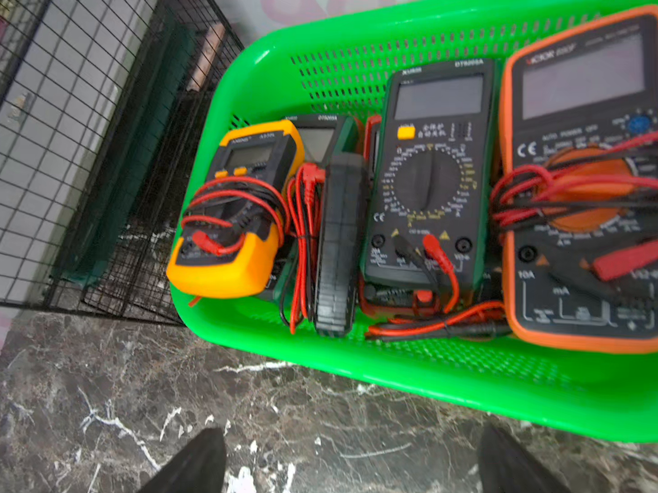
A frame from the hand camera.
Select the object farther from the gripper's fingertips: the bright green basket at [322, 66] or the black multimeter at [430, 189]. the bright green basket
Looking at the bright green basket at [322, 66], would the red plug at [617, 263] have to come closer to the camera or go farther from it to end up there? farther
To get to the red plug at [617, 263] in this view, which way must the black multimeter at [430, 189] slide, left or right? right
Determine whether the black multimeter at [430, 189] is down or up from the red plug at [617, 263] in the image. up
